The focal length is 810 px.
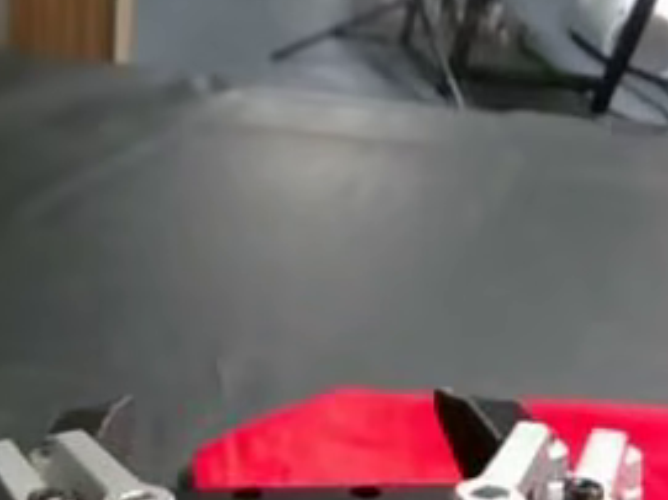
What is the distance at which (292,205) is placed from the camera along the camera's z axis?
1.259 feet

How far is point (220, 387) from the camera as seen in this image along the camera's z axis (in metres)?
0.288

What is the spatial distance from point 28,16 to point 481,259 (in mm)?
805

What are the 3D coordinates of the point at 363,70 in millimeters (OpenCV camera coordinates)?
(82, -536, 2414)

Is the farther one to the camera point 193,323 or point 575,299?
point 575,299

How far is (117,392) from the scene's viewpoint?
0.900 feet

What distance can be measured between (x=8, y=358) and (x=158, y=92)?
205 mm

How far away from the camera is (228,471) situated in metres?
0.253

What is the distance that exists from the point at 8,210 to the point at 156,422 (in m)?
0.126

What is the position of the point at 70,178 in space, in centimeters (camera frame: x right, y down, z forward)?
(-12.1, -3.3, 36.0)

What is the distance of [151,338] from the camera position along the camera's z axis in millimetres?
297

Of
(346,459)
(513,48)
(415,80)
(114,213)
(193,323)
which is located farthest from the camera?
(513,48)

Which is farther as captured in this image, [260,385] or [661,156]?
[661,156]

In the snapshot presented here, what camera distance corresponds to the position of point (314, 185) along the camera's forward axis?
39.9 centimetres

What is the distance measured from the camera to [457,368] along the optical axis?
0.325m

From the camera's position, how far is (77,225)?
33.7 cm

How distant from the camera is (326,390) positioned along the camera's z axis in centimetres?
29.9

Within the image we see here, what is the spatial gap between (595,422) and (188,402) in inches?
5.90

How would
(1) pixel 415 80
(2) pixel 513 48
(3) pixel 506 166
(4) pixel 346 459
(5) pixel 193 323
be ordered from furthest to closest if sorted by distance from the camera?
(2) pixel 513 48 → (1) pixel 415 80 → (3) pixel 506 166 → (5) pixel 193 323 → (4) pixel 346 459

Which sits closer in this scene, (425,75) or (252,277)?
(252,277)

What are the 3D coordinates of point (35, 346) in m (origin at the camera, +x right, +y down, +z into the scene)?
(-0.106, 0.034, 0.281)

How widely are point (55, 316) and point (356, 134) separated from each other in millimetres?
213

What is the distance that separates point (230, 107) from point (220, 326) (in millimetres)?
170
